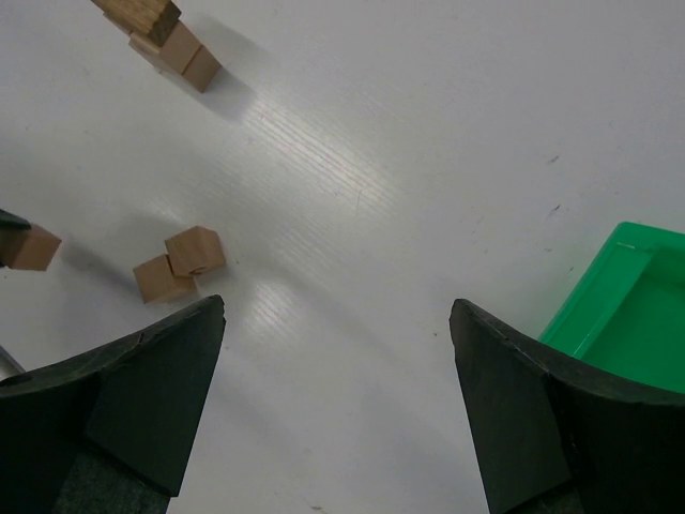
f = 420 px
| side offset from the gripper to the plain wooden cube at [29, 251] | 243 mm to the left |
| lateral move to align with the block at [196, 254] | 111 mm to the left |
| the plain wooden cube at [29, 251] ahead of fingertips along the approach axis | 124 mm |
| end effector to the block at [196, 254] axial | 119 mm |
